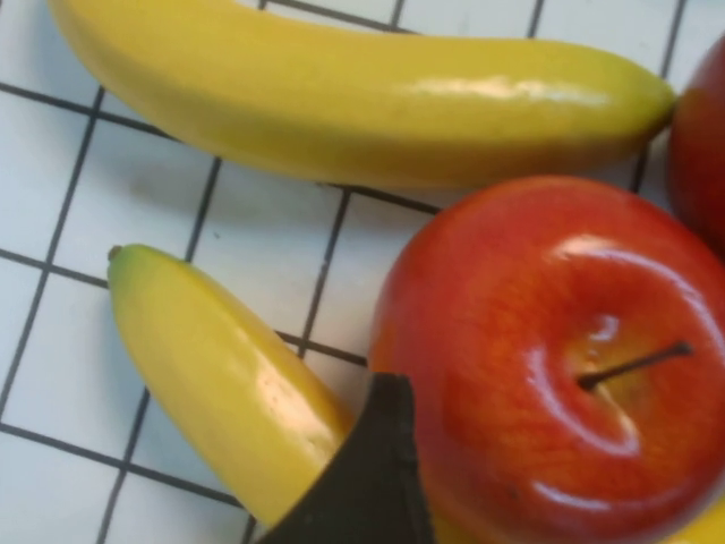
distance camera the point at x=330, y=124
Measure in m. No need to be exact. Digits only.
0.17
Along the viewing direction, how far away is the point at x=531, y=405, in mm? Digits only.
126
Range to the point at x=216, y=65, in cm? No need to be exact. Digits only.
17
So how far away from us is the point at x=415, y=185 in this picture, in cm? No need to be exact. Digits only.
18
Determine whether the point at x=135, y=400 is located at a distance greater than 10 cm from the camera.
yes
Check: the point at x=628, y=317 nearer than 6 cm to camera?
no
